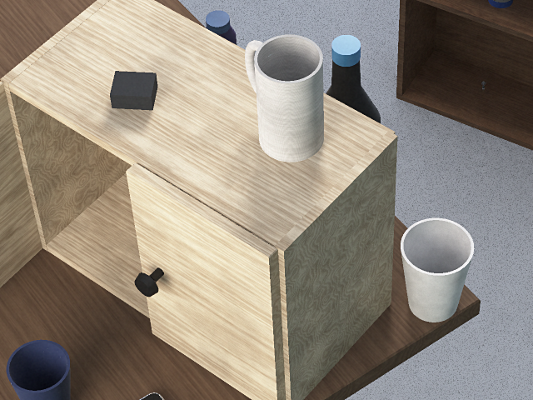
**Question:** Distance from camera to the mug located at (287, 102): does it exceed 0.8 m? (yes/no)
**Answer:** yes

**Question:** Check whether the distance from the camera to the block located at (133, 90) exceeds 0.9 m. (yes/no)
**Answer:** yes

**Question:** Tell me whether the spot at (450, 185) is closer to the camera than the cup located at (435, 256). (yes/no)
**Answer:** no

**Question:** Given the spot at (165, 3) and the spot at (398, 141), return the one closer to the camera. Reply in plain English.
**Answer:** The spot at (165, 3), by the look of it.

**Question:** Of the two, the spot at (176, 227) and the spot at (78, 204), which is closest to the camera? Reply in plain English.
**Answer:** It looks like the spot at (176, 227) is nearer.

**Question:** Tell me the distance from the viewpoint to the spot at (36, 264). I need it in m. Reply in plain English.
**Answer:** Somewhere near 1.85 m.

